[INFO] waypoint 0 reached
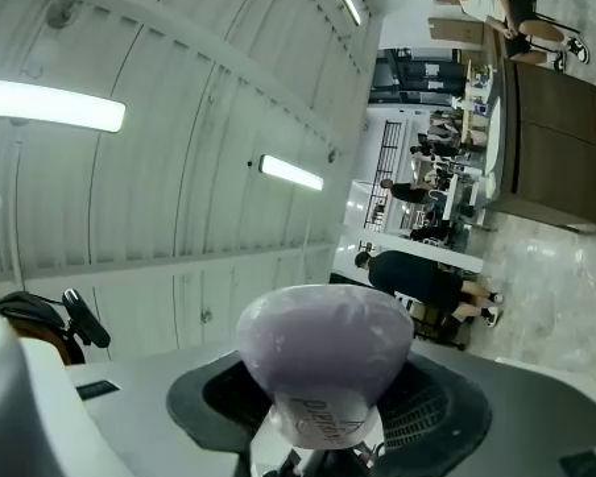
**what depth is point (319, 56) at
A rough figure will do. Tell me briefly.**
Roughly 8 feet from the viewpoint.

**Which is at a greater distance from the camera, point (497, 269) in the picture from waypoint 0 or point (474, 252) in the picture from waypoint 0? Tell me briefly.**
My answer is point (474, 252) in the picture from waypoint 0.

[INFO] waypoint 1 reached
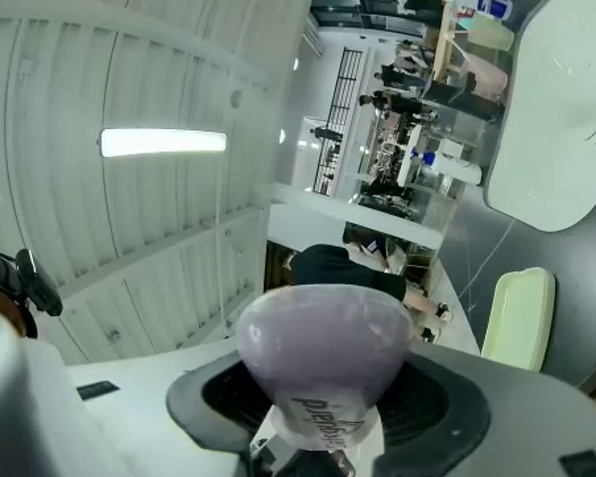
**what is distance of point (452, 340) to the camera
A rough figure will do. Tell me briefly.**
4 feet from the camera.

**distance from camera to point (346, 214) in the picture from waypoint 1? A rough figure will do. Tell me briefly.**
The depth is 9 feet.

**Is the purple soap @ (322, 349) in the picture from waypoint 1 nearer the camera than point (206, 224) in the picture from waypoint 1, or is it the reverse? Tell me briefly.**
It looks like the purple soap @ (322, 349) in the picture from waypoint 1 is nearer.

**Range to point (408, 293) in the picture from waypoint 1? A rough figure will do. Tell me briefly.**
About 5 feet from the camera.

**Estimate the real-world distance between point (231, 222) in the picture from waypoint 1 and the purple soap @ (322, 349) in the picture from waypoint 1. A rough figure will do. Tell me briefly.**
That's roughly 9 feet.

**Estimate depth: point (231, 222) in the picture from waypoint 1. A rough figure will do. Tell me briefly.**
I'd say 9 feet.

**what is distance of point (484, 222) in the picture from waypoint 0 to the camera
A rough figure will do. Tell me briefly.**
7 feet.

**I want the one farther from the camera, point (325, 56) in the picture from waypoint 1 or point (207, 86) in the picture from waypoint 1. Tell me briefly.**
Point (325, 56) in the picture from waypoint 1 is the farther one.

